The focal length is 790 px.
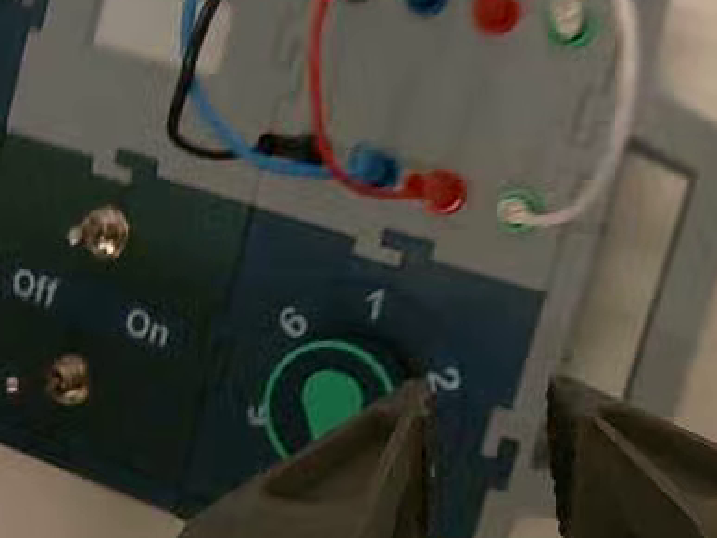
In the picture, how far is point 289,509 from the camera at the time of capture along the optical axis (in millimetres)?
84

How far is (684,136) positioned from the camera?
220 mm

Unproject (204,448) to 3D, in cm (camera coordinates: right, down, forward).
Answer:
(-5.1, 6.0, 27.3)

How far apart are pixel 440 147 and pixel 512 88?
1.12 inches

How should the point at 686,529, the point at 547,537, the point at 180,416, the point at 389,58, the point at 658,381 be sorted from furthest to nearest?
the point at 547,537 → the point at 180,416 → the point at 389,58 → the point at 658,381 → the point at 686,529

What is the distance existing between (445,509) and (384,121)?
0.12 metres

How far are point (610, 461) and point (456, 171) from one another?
0.15 m

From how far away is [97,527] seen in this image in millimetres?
393

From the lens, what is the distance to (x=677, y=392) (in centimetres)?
22.3

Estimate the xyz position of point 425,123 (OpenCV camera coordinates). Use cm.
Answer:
(2.2, -4.5, 24.5)

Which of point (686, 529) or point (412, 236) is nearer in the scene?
point (686, 529)

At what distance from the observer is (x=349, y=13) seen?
252 millimetres

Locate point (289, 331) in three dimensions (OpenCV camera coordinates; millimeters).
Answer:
(-21, 20, 262)

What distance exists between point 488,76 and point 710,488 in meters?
0.17

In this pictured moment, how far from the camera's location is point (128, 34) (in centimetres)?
27.8

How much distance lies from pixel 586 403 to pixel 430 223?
0.13 metres

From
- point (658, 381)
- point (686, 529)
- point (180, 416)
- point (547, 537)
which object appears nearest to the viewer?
point (686, 529)

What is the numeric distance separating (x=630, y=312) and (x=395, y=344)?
0.369 feet

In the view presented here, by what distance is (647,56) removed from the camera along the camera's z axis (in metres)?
0.22

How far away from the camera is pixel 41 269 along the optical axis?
292mm

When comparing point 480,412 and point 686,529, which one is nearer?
point 686,529

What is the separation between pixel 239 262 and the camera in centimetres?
26.7
